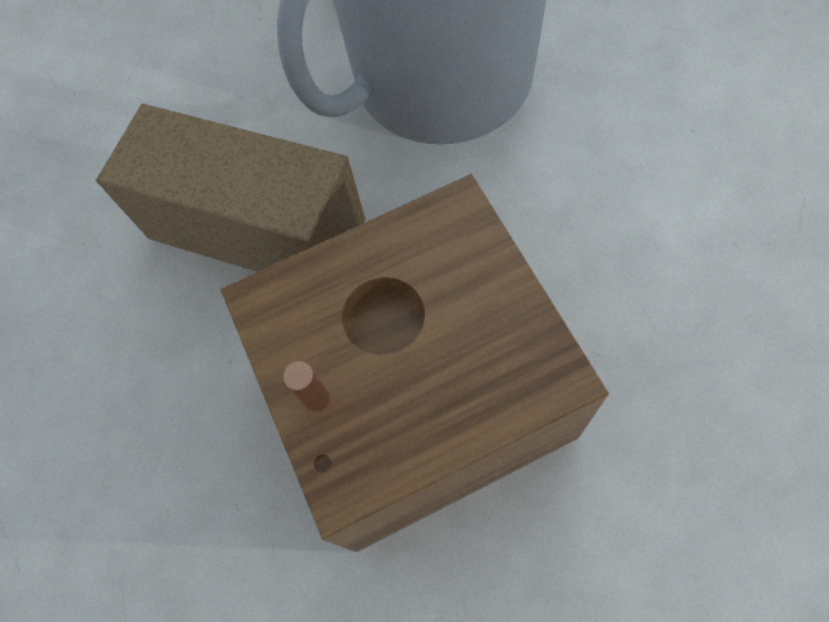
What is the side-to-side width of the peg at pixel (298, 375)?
0.9 centimeters
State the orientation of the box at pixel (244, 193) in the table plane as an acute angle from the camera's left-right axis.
19 deg
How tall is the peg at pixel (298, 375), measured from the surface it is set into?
2.7 centimeters
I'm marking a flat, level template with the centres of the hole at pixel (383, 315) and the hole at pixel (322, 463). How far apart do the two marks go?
5.4 centimeters
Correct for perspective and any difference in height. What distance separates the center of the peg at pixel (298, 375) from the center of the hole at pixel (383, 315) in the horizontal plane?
3.7 centimeters
